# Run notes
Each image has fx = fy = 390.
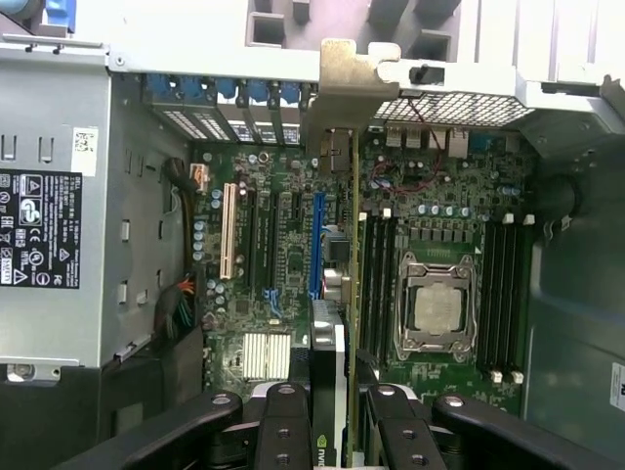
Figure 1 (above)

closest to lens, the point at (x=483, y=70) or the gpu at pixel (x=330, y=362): gpu at pixel (x=330, y=362)
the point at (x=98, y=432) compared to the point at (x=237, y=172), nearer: point at (x=98, y=432)
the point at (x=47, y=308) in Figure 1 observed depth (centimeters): 21.0
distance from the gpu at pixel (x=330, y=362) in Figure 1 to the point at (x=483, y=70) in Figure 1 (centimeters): 18.2
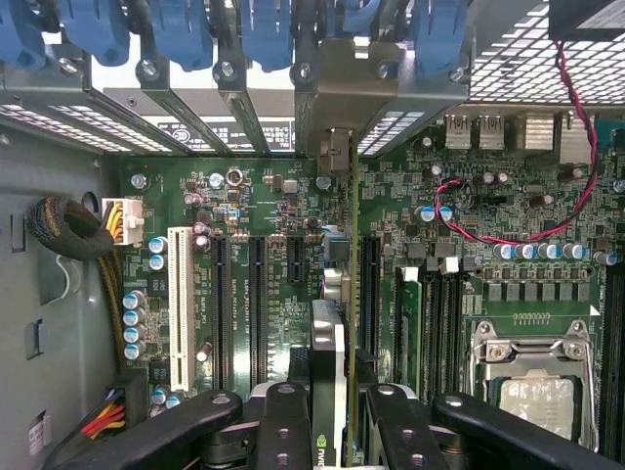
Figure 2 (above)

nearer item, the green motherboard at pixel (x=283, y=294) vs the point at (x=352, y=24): point at (x=352, y=24)
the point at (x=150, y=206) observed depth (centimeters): 20.8
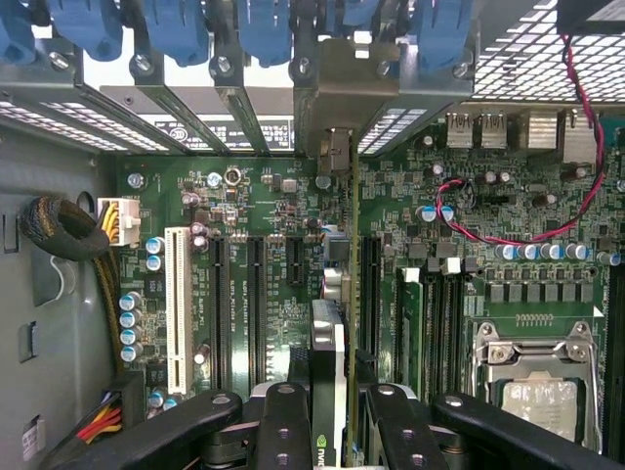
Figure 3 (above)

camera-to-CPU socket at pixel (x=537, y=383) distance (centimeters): 21.4
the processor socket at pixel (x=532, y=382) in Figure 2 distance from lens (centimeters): 21.6
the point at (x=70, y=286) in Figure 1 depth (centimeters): 21.1
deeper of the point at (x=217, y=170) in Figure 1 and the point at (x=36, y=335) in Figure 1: point at (x=217, y=170) in Figure 1
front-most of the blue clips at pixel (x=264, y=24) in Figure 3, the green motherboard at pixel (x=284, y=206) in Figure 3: blue clips
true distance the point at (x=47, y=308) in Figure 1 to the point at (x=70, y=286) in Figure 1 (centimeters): 1.7
